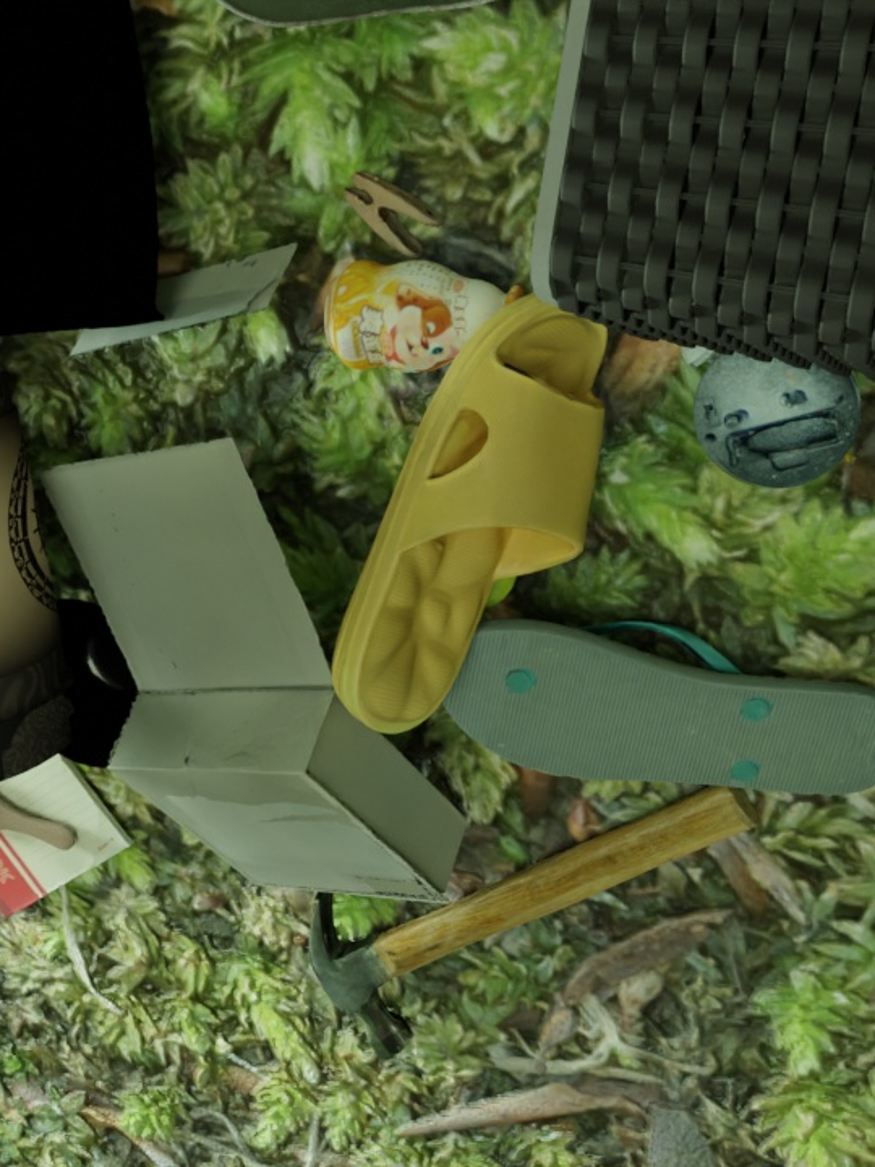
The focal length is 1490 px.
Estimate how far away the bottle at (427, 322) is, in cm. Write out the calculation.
Endpoints: (321, 298), (510, 298)
Physical span ~ 10.6 cm
Span in the image = 510 - 321 = 189 px
Distance from the camera = focal length * physical span / span in the image = 1490 * 10.6 / 189 = 83.6 cm
